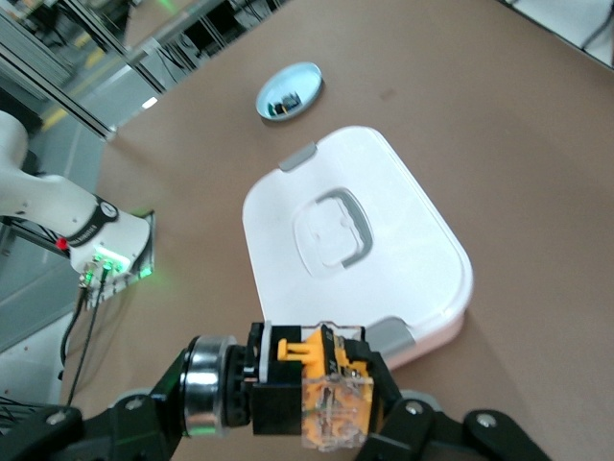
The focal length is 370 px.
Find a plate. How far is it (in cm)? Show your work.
Location: (293, 88)
Edge pixels: (264, 117), (316, 66)
Size in pixels = √((316 - 264)² + (117 - 66)²) = 73 px
Physical size ≈ 18.3 cm
Depth = focal length × physical size / size in pixels = 370 × 18.3 / 73 = 92.8 cm
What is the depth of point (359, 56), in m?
0.894
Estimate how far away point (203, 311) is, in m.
0.711
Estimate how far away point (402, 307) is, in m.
0.375
